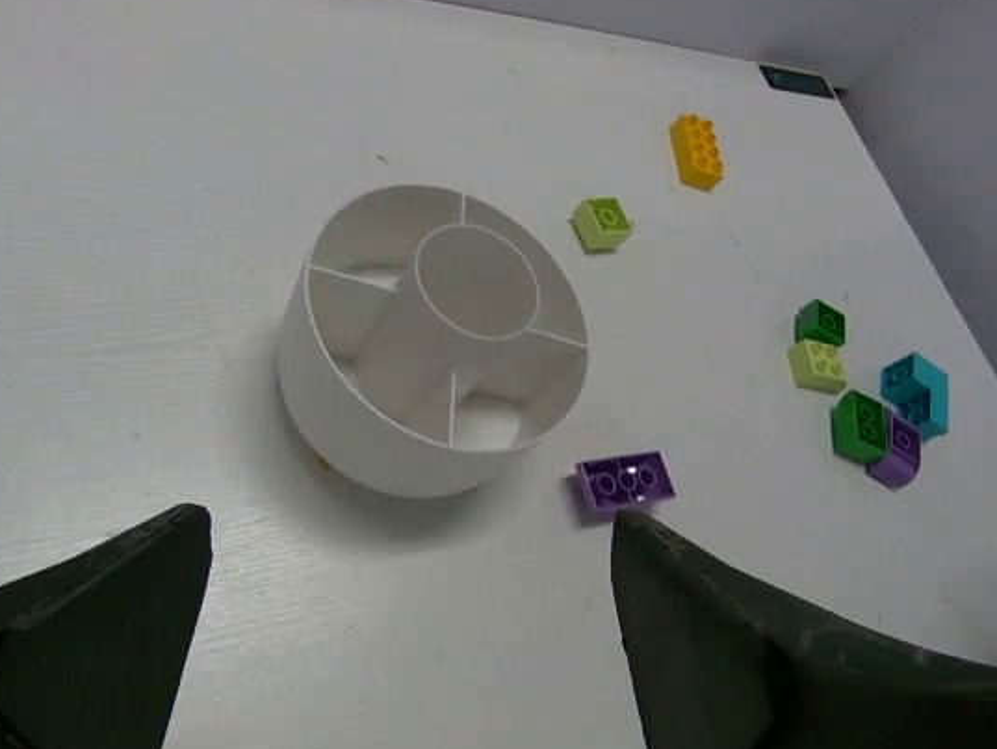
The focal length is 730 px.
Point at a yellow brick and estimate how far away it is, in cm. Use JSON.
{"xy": [693, 134], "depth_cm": 62.8}
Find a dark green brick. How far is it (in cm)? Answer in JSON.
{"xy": [821, 322], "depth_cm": 58.5}
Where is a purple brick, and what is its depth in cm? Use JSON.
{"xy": [630, 480], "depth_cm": 44.9}
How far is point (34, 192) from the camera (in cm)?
39.3
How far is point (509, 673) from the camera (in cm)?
38.9
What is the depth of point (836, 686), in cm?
6.6
